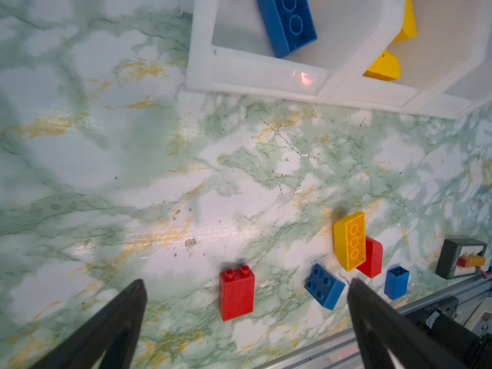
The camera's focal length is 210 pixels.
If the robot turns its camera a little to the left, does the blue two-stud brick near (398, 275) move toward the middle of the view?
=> no
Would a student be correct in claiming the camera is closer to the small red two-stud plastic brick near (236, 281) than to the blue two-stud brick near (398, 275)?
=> yes
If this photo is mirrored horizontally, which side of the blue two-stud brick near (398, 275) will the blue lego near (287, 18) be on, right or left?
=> right
